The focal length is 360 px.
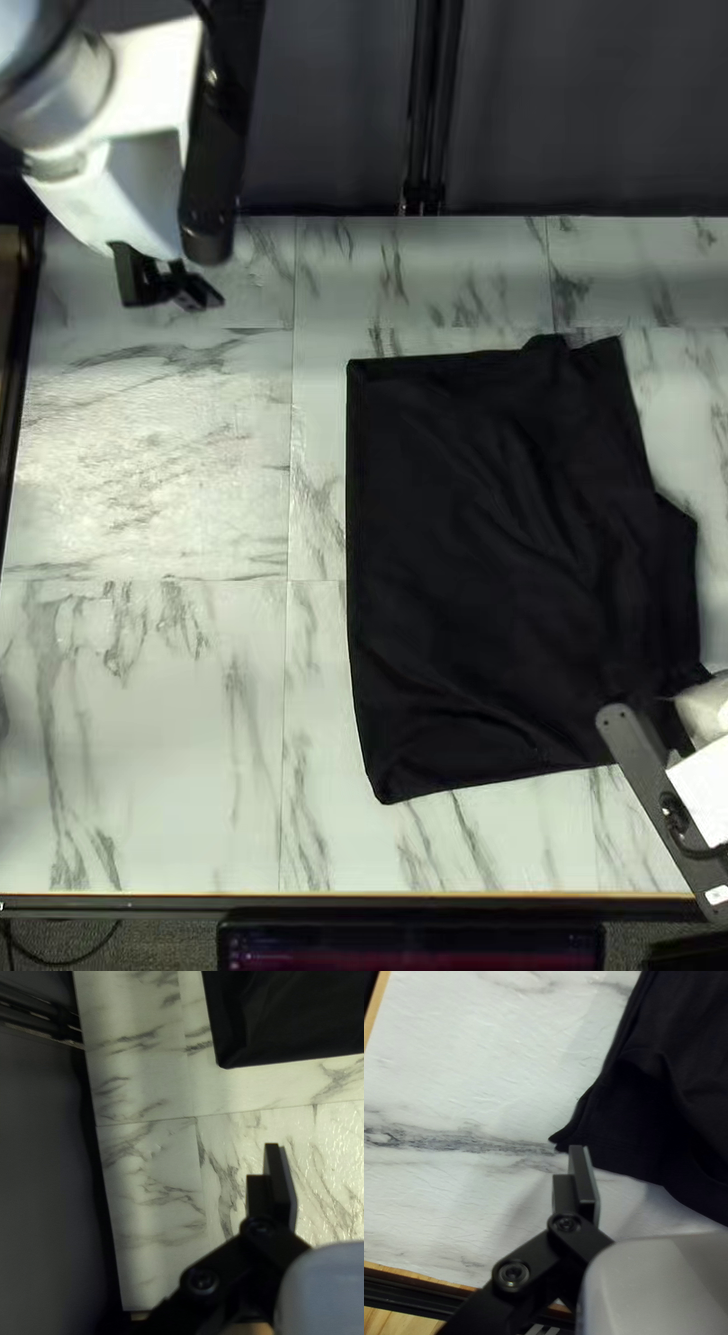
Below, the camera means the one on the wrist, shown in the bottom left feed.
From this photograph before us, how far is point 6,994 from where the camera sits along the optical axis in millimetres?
461

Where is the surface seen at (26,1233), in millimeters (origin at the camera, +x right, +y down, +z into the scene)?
(-186, 98, 469)

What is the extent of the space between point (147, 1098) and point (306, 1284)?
51.7cm

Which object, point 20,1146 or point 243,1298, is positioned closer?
point 243,1298

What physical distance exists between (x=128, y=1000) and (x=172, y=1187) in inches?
11.20

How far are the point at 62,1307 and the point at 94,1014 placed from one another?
42.3cm

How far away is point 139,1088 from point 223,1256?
0.491 meters

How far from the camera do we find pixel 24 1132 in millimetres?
481

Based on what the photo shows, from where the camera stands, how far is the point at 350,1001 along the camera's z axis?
0.475m

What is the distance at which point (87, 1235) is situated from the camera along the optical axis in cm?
58.9

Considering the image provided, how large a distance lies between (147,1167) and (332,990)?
370 mm

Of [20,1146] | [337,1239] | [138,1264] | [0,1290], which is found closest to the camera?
[0,1290]

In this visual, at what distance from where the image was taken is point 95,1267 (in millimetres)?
599

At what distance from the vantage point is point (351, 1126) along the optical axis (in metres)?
0.496

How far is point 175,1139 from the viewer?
22.23 inches

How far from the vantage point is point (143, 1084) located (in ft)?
1.858

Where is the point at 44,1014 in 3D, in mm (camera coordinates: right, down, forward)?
(-183, -187, 529)

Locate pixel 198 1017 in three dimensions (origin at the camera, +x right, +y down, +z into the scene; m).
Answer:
(0.024, -0.196, 0.534)

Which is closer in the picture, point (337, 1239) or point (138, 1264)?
point (337, 1239)

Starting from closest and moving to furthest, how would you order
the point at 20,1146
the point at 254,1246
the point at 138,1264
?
the point at 254,1246 → the point at 20,1146 → the point at 138,1264

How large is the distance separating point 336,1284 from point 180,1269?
1.805ft

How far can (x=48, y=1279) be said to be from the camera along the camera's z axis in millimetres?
500

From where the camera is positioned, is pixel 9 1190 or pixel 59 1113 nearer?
pixel 9 1190
